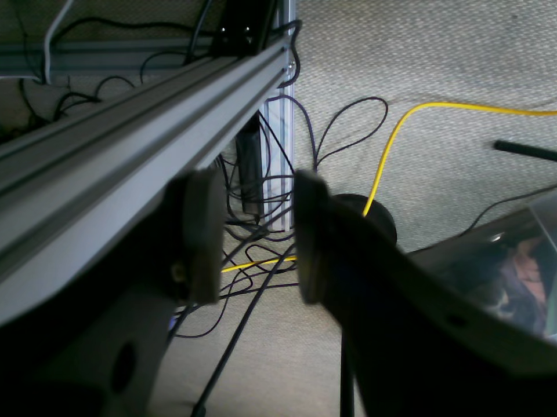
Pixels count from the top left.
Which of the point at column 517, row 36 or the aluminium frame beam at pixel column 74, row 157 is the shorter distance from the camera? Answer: Measured from the camera, the closer of the point at column 517, row 36 and the aluminium frame beam at pixel column 74, row 157 is the aluminium frame beam at pixel column 74, row 157.
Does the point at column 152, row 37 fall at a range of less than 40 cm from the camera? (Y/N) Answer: N
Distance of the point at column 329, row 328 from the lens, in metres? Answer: Along the camera's viewing axis, the point at column 329, row 328 is 1.002 m out.
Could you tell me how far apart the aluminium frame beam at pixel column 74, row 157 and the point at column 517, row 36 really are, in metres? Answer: The estimated distance from the point at column 517, row 36 to the aluminium frame beam at pixel column 74, row 157 is 0.632 m.
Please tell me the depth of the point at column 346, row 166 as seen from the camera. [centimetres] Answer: Relative to the camera, the point at column 346, row 166 sits at a depth of 67.2 cm.
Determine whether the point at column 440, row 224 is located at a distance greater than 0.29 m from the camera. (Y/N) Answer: Y
